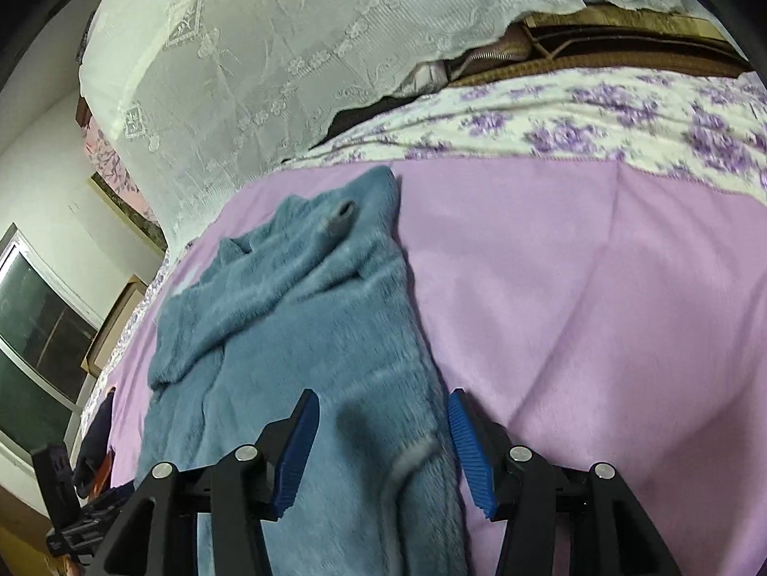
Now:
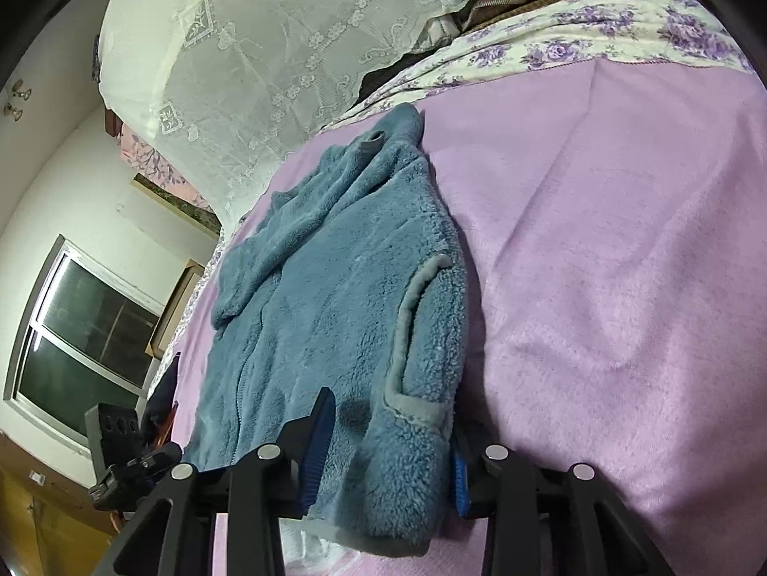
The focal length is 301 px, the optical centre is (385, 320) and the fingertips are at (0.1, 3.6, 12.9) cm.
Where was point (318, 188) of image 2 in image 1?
[271, 256]
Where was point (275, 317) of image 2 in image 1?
[219, 420]
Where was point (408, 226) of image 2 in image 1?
[387, 382]
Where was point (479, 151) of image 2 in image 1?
[472, 268]
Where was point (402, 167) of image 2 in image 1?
[376, 269]
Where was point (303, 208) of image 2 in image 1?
[252, 277]
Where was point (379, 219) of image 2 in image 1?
[347, 349]
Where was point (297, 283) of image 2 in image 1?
[244, 386]
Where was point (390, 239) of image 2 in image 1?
[360, 388]
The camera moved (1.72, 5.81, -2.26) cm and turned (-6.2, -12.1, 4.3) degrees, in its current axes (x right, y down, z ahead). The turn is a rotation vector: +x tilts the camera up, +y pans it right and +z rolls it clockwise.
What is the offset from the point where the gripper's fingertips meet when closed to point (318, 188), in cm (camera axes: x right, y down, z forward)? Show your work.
In image 1: (271, 256)
Lens distortion: too large to triangulate
Depth: about 29.1 cm
Right of the camera: about -7.2 cm
Down from the camera: about -14.0 cm
From the fingertips = (right, down, depth) - fingertips = (-7.2, -14.0, 29.1) - (0.1, 3.6, 12.9) = (-7.3, -17.6, 16.2) cm
Is that point where the fingertips would close? no
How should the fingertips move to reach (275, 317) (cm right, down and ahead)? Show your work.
In image 1: (219, 420)
Lens distortion: too large to triangulate
Depth: about 22.8 cm
Right of the camera: about -8.8 cm
Down from the camera: about -0.2 cm
From the fingertips = (right, down, depth) - fingertips = (-8.8, -0.2, 22.8) - (0.1, 3.6, 12.9) = (-8.9, -3.8, 9.9) cm
Is that point where the fingertips would close? no
